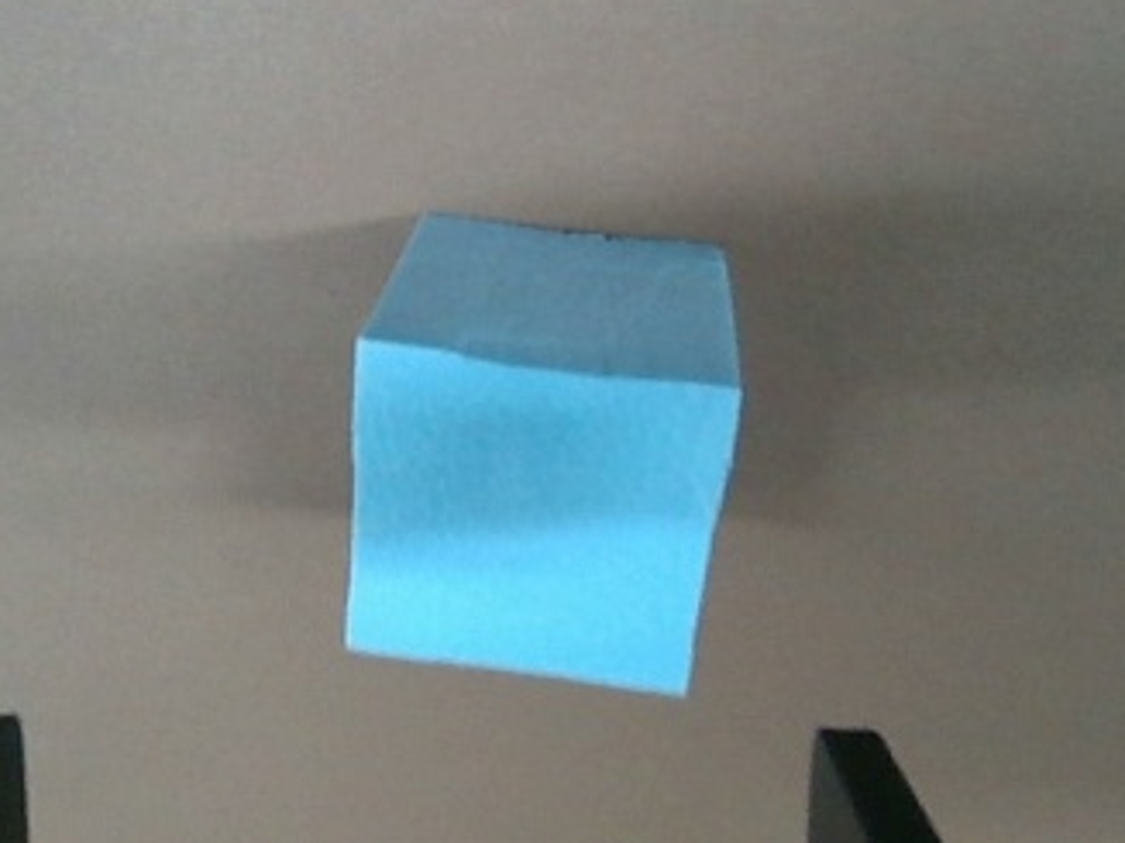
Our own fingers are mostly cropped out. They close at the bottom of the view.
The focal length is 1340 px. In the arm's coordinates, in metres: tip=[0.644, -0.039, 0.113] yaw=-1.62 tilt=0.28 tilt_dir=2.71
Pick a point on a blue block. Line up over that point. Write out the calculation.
Blue block: pixel (548, 390)
Where the gripper would land: (476, 559)
Error right in the picture ≈ 0.013 m
Error up in the picture ≈ 0.031 m
Picture right, in the arm's axes = (cos(yaw), sin(yaw)) = (cos(-1.62), sin(-1.62)) = (-0.049, -0.999)
Picture up, in the arm's axes = (-sin(yaw), cos(yaw)) = (0.999, -0.049)
Move = error right · picture right + error up · picture up = 0.013 · (-0.049, -0.999) + 0.031 · (0.999, -0.049) = (0.030, -0.015) m
Target = tip + move = (0.644, -0.039) + (0.030, -0.015) = (0.674, -0.054) m
Length of the move = √(0.030² + (-0.015)²) = 0.034 m
Lined up to begin with (within 0.02 m)? 0.034 ≥ 0.02, so no
